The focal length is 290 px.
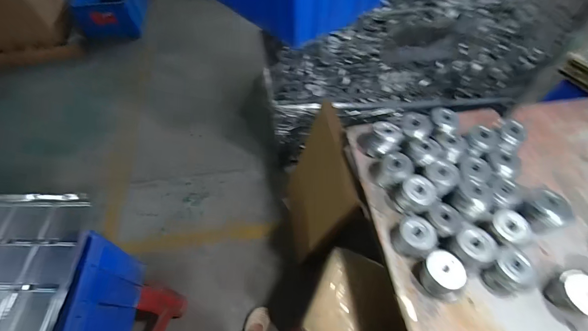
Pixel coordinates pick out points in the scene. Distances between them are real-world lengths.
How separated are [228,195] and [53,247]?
3.629ft

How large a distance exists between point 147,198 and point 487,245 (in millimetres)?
1649

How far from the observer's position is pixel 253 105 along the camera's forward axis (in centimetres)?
216.5

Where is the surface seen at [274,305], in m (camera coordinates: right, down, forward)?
(-0.092, 0.668, 1.406)

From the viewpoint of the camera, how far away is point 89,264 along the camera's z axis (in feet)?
2.327

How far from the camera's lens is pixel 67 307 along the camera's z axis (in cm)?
65.4

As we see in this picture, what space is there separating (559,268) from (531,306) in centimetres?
17.1

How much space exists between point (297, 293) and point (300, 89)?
3.173 feet

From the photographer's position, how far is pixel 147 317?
135.1 cm

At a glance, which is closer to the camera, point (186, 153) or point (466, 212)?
point (466, 212)

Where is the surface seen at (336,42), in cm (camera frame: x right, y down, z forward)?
(24.0, -69.5, 166.3)

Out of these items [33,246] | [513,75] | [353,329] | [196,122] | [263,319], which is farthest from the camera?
[196,122]

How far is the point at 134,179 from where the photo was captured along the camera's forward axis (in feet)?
5.657

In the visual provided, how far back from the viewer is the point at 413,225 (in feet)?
2.438

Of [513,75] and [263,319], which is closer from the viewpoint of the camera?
[263,319]

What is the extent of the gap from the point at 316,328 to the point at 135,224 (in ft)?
4.028

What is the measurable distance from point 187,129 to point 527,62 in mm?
2030

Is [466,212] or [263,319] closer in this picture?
[466,212]

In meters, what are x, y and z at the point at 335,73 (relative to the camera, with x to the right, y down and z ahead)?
(0.204, -0.458, 1.459)

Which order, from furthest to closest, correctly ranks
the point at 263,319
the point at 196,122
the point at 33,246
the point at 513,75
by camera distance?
the point at 196,122 → the point at 513,75 → the point at 263,319 → the point at 33,246

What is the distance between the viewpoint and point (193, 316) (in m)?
1.342

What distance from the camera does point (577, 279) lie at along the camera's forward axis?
2.189ft

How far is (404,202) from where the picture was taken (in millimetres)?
840
